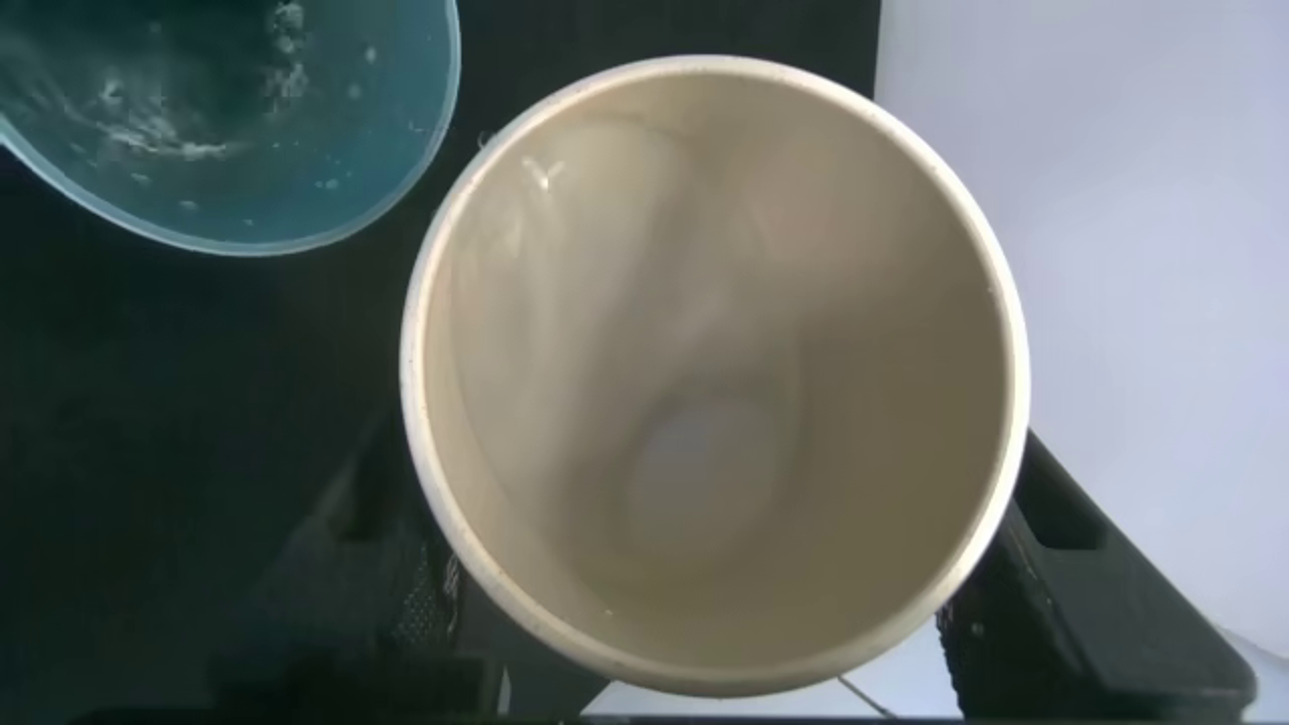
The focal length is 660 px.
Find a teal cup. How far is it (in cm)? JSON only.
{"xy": [242, 121], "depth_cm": 17.4}
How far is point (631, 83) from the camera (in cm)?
8.3
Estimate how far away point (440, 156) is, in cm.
23.6
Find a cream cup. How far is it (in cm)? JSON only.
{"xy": [715, 363], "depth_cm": 12.0}
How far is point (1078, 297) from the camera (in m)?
0.412
